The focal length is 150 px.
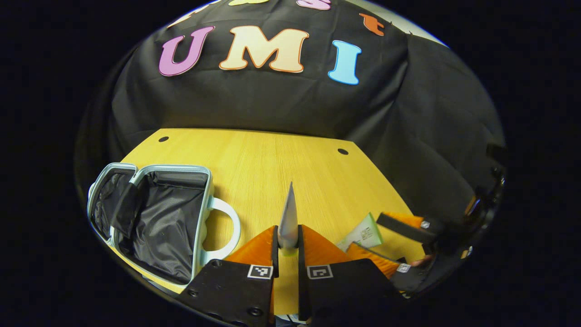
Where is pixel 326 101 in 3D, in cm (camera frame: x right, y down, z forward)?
(16.2, -32.3, 57.5)

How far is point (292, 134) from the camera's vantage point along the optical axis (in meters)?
0.672

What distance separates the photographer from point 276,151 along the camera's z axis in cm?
52.3

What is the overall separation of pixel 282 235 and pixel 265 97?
59.4cm

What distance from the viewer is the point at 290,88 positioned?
1.724 feet

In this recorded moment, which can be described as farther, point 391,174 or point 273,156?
point 391,174

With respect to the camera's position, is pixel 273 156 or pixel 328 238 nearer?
pixel 328 238

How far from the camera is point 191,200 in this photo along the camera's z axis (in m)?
0.271

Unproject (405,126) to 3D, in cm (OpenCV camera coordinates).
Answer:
(62.0, -23.8, 57.1)

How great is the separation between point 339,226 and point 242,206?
228 mm

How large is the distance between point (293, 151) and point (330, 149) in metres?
0.174

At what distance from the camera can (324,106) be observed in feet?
1.946

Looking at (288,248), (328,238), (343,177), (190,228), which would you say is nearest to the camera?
(288,248)

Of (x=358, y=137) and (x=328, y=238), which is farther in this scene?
(x=358, y=137)

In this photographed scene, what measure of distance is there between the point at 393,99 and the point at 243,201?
2.909 ft

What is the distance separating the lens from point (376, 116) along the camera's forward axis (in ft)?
2.113

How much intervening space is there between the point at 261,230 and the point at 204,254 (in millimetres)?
128

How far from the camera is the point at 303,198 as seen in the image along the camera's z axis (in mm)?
355

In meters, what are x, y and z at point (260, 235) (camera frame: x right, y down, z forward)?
(-0.025, 0.069, 0.112)

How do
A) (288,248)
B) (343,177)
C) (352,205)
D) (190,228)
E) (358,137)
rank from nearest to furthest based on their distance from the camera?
(288,248), (190,228), (352,205), (343,177), (358,137)

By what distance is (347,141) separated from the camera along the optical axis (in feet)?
2.391

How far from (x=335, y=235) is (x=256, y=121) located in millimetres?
580

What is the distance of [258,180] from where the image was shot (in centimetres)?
38.3
